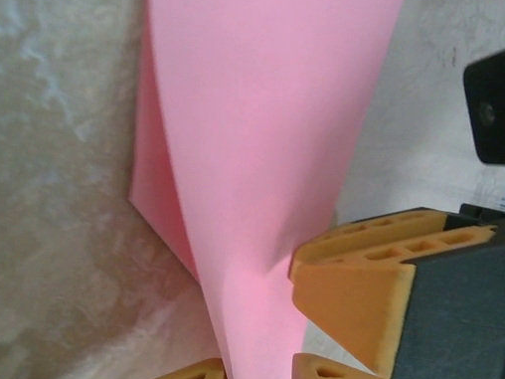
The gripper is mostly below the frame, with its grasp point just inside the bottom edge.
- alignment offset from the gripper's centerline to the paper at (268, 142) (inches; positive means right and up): [0.1, 1.7]
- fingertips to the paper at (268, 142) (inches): 2.6
